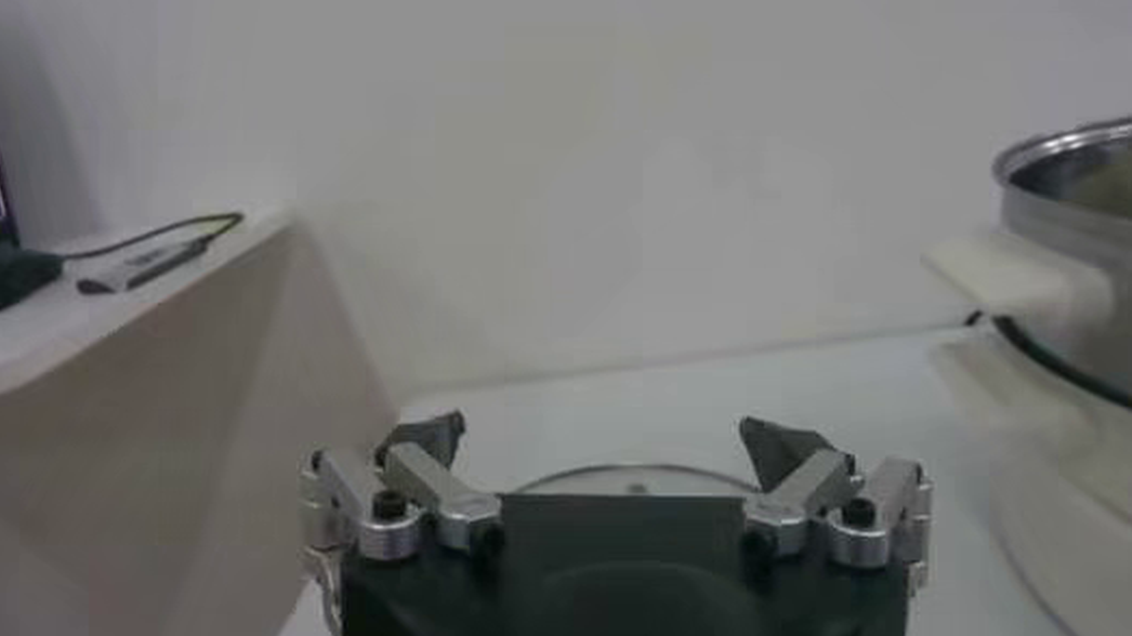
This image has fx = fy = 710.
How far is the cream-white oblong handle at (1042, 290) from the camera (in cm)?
29.3
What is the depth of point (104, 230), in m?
0.701
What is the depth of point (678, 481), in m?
0.509
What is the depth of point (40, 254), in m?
0.502
